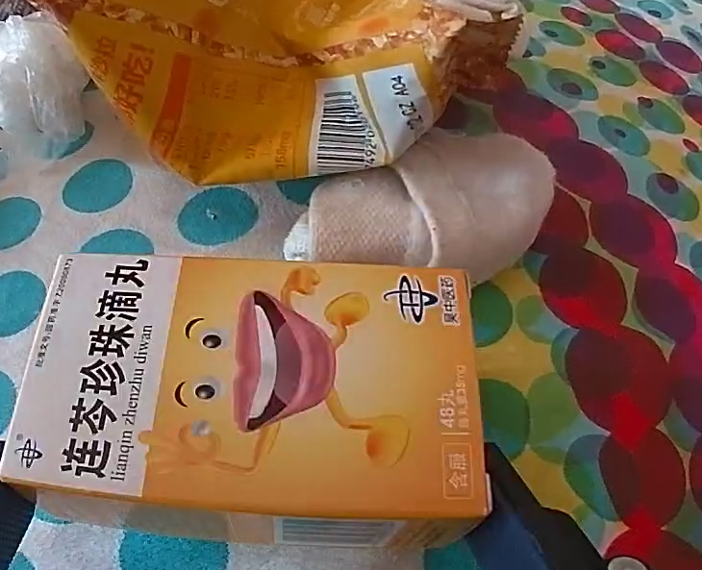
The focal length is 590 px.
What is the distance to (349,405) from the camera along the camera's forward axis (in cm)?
9.8

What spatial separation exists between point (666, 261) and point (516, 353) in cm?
7.1

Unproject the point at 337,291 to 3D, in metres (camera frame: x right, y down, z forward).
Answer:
(-0.003, 0.001, 0.110)

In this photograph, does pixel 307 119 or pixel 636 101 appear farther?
pixel 636 101

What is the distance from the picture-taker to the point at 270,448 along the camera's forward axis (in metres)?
0.093

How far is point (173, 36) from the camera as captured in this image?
0.123 metres

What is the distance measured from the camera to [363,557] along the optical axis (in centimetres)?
12.0

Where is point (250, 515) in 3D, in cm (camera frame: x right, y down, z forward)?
(-1.5, 3.7, 8.8)

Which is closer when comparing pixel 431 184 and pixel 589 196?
pixel 431 184

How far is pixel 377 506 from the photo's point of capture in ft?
0.293

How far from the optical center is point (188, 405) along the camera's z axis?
0.095 m

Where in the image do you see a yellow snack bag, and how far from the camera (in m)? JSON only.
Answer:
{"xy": [245, 49], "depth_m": 0.136}

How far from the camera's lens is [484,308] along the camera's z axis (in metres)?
0.162

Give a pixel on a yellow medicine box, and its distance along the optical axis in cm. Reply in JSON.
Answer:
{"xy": [255, 395], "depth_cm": 9.8}

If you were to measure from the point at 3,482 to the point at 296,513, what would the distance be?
1.99 inches

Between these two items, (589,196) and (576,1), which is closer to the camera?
(589,196)

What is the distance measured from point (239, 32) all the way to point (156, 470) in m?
0.103

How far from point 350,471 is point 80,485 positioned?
0.044m

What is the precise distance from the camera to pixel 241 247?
170mm
